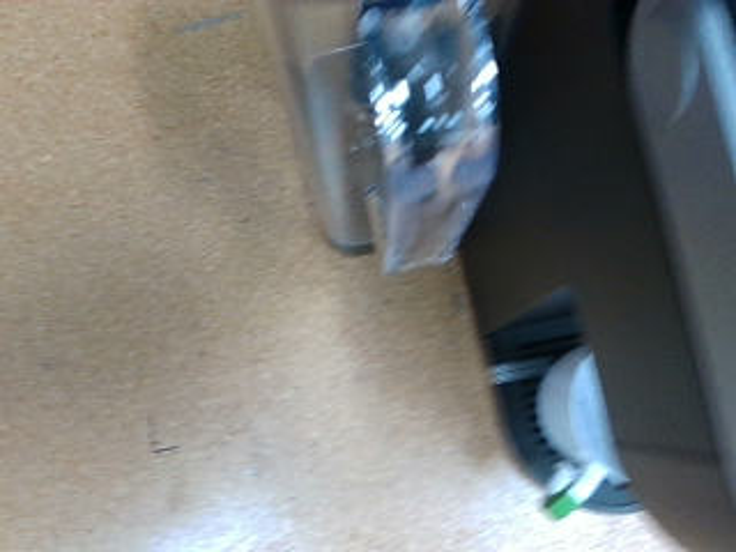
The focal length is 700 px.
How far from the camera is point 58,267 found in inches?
17.10

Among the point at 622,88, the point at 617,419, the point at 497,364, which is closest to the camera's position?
the point at 622,88

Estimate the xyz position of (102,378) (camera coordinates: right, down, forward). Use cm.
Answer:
(-16.6, 6.2, 42.3)

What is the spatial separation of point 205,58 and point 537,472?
12.82 inches

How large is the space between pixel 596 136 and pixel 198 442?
31.3 centimetres

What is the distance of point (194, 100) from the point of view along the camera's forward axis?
0.45 meters

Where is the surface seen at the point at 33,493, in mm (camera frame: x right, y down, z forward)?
(-200, 126, 411)

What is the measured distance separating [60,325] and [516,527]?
0.970 ft

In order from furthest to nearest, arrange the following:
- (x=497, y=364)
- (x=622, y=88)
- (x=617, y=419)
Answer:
(x=497, y=364), (x=617, y=419), (x=622, y=88)

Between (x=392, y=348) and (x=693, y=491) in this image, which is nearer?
(x=693, y=491)

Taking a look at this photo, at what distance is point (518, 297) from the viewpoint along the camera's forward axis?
310 mm

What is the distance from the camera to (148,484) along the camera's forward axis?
0.41m

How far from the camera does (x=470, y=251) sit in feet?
1.30

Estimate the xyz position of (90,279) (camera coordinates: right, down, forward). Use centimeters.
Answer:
(-17.6, 0.3, 43.3)

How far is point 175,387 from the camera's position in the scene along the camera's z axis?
423mm

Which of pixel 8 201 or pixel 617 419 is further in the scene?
pixel 8 201

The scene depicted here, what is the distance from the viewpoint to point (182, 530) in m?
0.41

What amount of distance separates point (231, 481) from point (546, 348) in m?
0.20

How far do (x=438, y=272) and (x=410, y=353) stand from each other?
53 mm

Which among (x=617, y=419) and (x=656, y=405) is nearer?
(x=656, y=405)

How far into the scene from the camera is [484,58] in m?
0.16

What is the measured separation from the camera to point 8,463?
0.41 m

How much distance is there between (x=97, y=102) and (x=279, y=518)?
0.927ft
